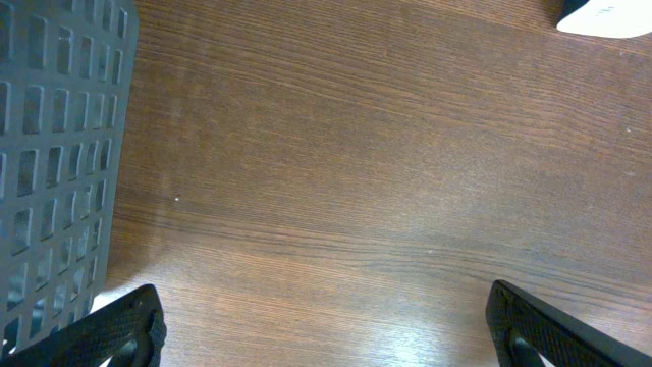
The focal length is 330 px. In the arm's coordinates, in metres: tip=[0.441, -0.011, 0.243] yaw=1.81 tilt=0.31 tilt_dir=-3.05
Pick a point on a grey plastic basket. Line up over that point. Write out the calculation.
Grey plastic basket: pixel (66, 37)
Spot straight below the gripper: (314, 180)
Gap right in the image ≈ -0.161 m
Gap up in the image ≈ 0.107 m
Image right, in the arm's axes = (cos(yaw), sin(yaw)) = (cos(1.81), sin(1.81)) = (-0.237, 0.972)
Image up, in the arm's axes = (-sin(yaw), cos(yaw)) = (-0.972, -0.237)
Move = gap right * image right + gap up * image up = -0.161 * (-0.237, 0.972) + 0.107 * (-0.972, -0.237) = (-0.066, -0.182) m
New position = tip + move = (0.441, -0.011) + (-0.066, -0.182) = (0.375, -0.193) m
Distance to move = sqrt((-0.066)^2 + (-0.182)^2) = 0.194 m
Lined up already (within 0.02 m)? 0.194 >= 0.02, so no
